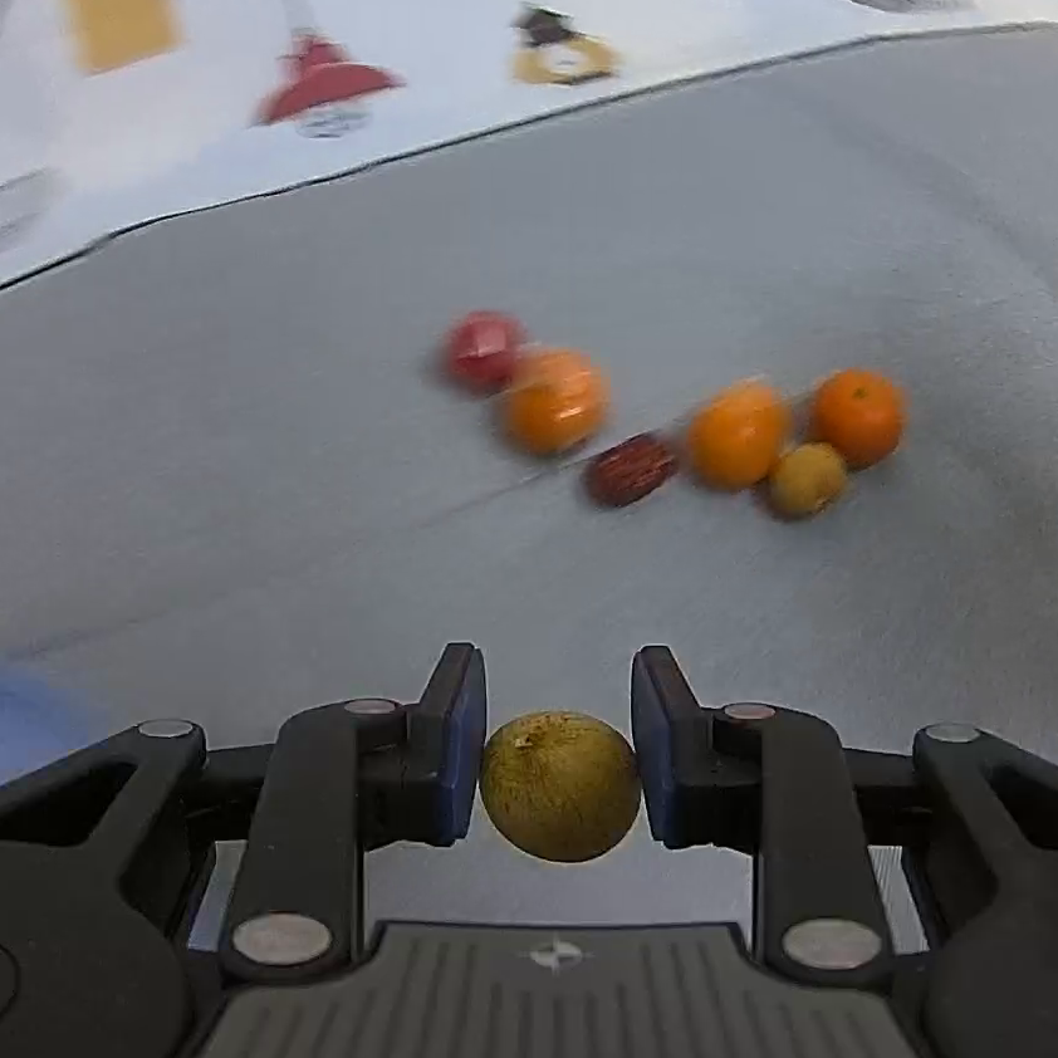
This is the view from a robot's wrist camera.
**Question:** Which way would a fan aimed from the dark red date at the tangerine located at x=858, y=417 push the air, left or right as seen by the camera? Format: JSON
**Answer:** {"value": "right"}

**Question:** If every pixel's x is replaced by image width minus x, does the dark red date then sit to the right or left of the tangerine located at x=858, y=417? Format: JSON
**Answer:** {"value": "right"}

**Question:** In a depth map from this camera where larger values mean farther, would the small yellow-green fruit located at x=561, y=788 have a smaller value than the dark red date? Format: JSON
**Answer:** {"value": "yes"}

